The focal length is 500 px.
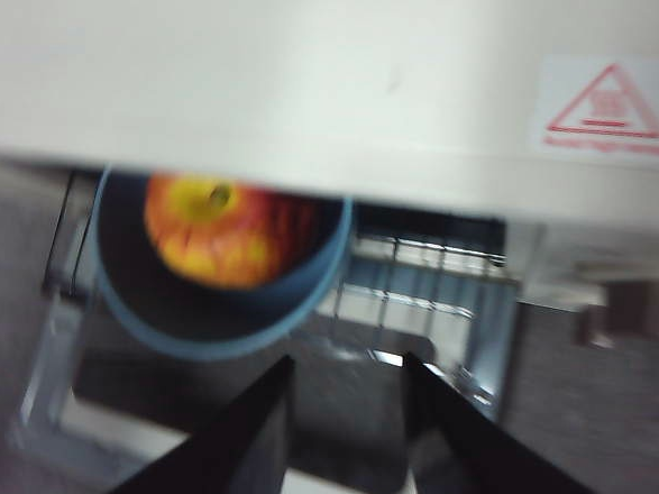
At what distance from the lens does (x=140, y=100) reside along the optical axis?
0.450 ft

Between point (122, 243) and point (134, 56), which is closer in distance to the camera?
point (134, 56)

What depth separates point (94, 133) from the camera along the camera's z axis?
0.461 ft

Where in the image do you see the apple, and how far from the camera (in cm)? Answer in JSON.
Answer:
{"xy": [219, 230], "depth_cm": 20.5}

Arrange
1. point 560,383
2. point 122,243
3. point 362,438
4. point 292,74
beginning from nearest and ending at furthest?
point 292,74, point 122,243, point 560,383, point 362,438

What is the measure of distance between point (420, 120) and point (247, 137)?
0.042 metres

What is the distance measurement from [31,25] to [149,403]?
10.24 inches

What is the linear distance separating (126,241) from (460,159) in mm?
187

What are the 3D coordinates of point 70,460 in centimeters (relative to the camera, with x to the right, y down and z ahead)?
(-17.9, 14.8, 35.7)

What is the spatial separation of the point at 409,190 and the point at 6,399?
395 mm

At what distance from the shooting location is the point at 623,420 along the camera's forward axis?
26.1 centimetres

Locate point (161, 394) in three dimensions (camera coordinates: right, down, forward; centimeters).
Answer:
(-11.3, 10.0, 34.6)

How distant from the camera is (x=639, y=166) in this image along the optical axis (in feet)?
0.315

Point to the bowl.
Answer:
(201, 319)

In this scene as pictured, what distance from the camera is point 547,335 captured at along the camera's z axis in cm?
27.9

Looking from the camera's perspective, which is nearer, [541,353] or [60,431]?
[541,353]

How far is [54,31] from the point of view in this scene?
5.95 inches

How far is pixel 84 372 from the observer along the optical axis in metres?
0.367

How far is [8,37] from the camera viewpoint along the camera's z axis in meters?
0.157
